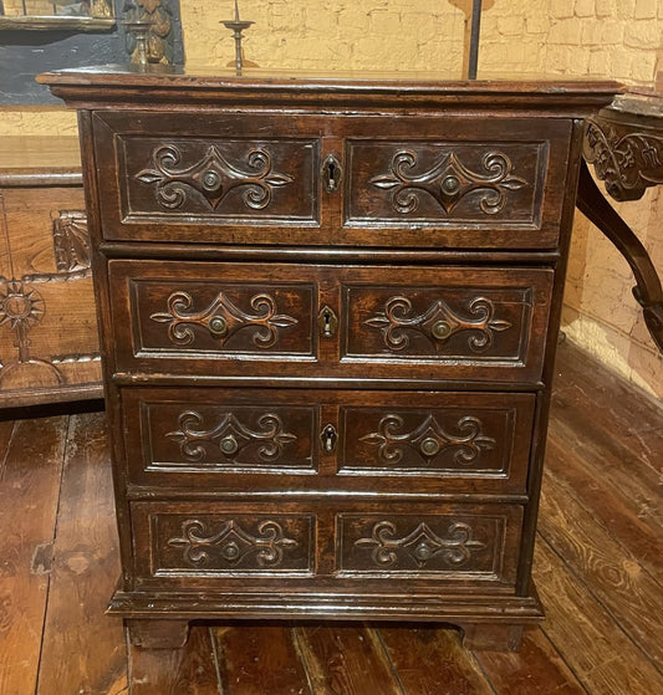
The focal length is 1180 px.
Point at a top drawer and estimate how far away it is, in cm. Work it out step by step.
Location: (332, 178)
Opposite edges: (97, 174), (564, 182)
Apparent size = sqrt((564 - 97)^2 + (182 - 174)^2) = 467 px
Actual size: about 70.5 cm
Depth = focal length * actual size / apparent size = 1180 * 70.5 / 467 = 178.1 cm
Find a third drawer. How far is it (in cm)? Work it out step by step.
Location: (327, 440)
Opposite edges: (126, 437), (529, 444)
Apparent size = sqrt((529 - 126)^2 + (444 - 437)^2) = 403 px
Actual size: about 66.6 cm
Depth = focal length * actual size / apparent size = 1180 * 66.6 / 403 = 195.0 cm
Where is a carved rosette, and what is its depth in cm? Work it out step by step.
Location: (212, 178)
Opposite edges: (136, 175), (292, 180)
Apparent size = sqrt((292 - 136)^2 + (180 - 175)^2) = 156 px
Actual size: about 23.7 cm
Depth = focal length * actual size / apparent size = 1180 * 23.7 / 156 = 179.3 cm
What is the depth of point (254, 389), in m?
1.927
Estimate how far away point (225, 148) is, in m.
1.775
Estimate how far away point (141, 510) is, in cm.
200.4
